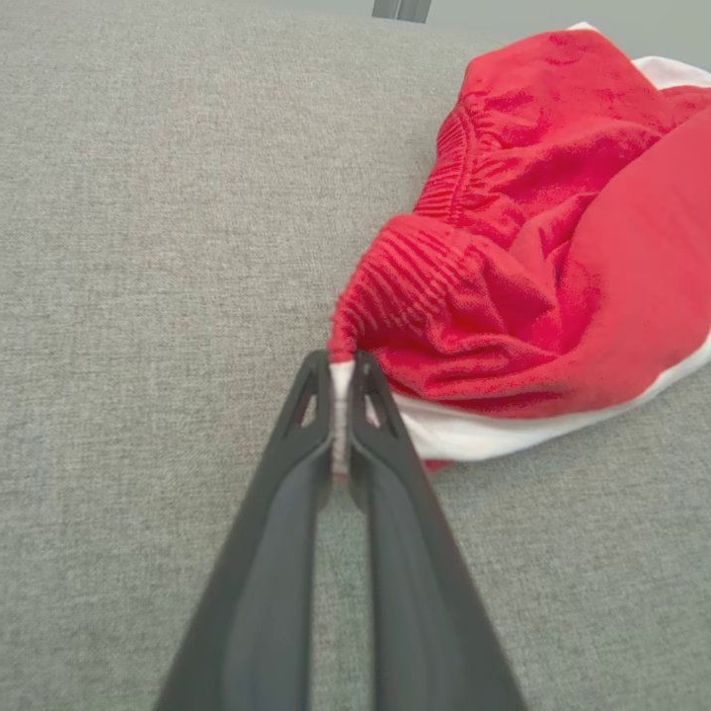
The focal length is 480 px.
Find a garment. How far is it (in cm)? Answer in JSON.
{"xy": [639, 205], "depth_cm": 16.7}
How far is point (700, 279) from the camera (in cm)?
16.2
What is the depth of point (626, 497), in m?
0.15
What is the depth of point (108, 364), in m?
0.15
